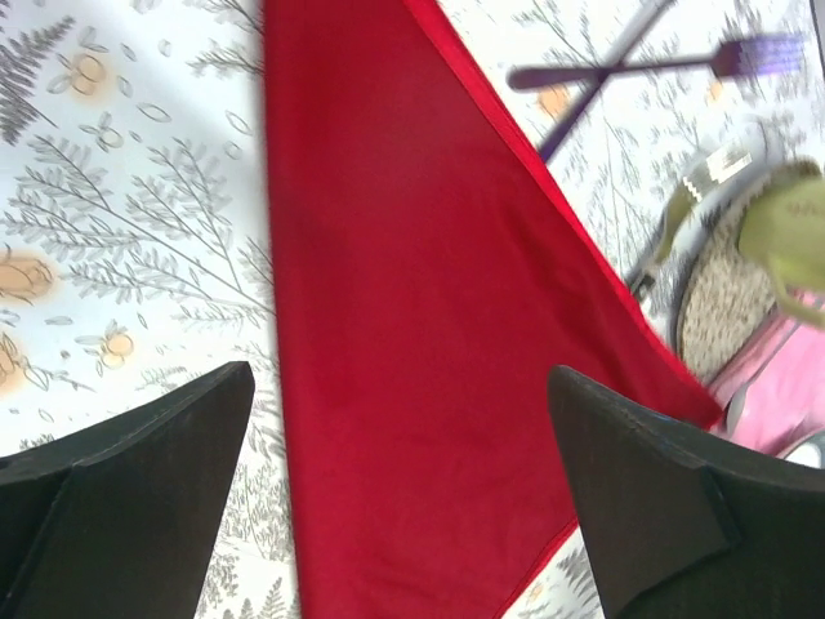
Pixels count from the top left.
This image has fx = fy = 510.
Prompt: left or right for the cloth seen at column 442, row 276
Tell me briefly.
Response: Right, no doubt.

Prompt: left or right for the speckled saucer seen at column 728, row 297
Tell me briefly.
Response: Right, no doubt.

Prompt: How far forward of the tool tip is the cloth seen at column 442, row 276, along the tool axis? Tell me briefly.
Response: Approx. 11.1 cm.

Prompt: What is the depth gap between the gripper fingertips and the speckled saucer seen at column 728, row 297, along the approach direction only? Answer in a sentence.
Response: That'd be 18.2 cm.

